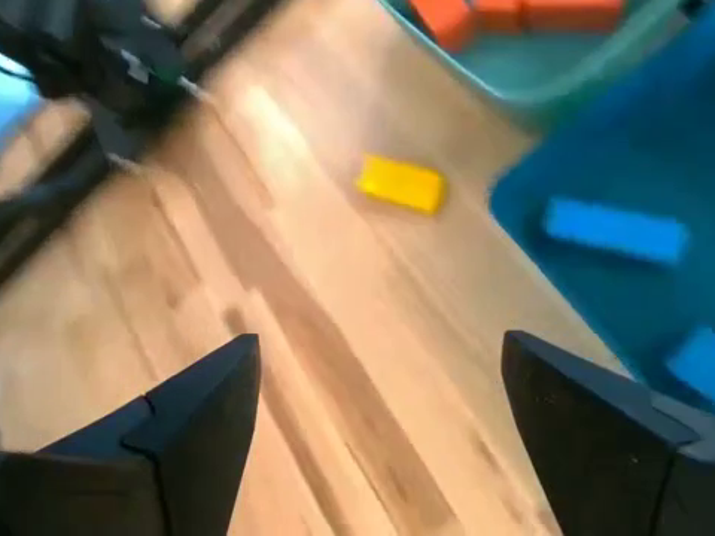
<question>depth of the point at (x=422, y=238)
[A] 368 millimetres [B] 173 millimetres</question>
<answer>[A] 368 millimetres</answer>
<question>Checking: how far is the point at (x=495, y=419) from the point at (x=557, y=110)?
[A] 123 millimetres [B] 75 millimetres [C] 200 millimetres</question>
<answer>[C] 200 millimetres</answer>
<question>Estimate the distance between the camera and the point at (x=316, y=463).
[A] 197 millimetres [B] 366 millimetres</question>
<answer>[B] 366 millimetres</answer>
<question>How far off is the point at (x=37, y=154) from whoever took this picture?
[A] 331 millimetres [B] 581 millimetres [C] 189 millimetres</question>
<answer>[B] 581 millimetres</answer>
